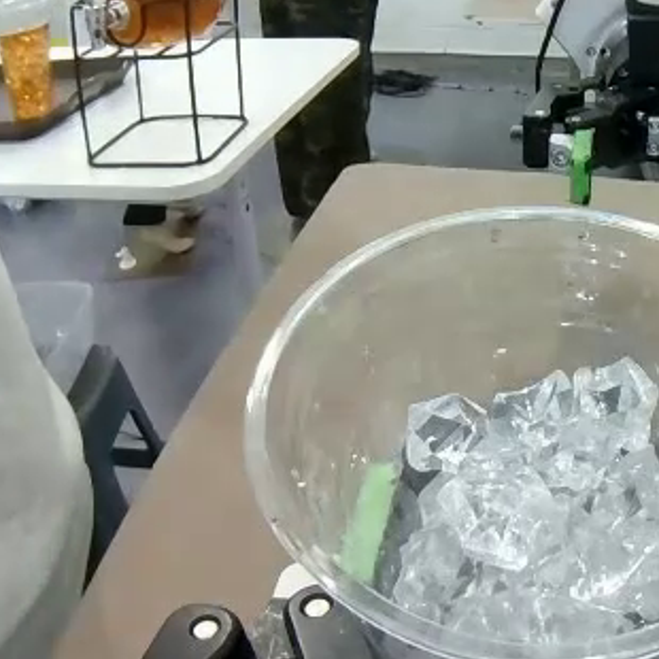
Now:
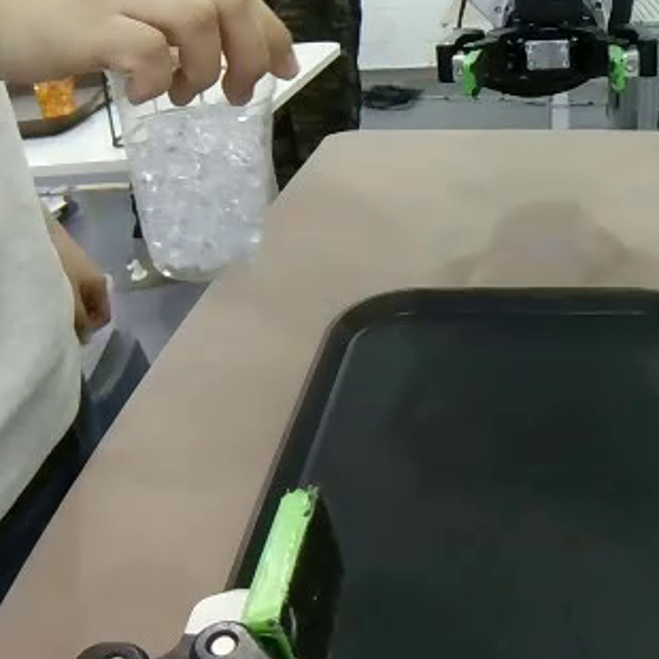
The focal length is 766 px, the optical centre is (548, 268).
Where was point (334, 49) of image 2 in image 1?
[353, 49]
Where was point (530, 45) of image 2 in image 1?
[654, 123]
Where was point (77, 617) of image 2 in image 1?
out of view
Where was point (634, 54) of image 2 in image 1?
out of view
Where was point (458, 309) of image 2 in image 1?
hidden
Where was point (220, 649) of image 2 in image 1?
on the gripper
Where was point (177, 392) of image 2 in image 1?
[158, 582]
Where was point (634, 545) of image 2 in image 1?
out of view
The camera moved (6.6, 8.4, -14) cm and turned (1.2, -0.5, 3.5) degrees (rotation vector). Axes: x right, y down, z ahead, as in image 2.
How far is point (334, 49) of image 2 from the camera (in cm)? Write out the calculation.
In image 1: (353, 49)
Lens distortion: too large to triangulate
Depth by eye ≈ 124.0 cm
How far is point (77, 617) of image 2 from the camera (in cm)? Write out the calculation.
In image 1: out of view, so can't triangulate
Depth by eye ≈ 29.3 cm
